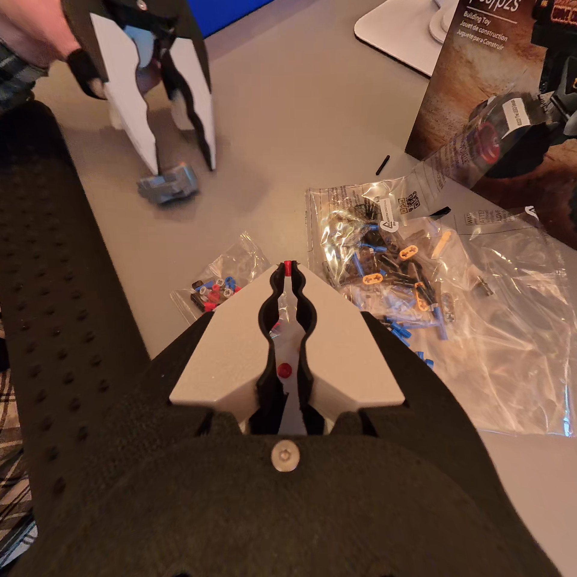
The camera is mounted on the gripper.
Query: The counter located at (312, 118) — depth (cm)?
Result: 26.8 cm
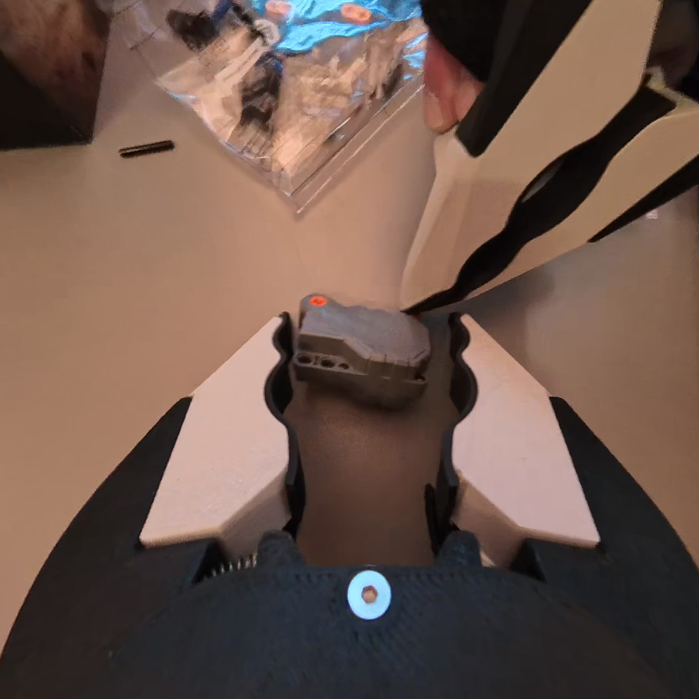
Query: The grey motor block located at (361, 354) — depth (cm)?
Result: 11.8 cm
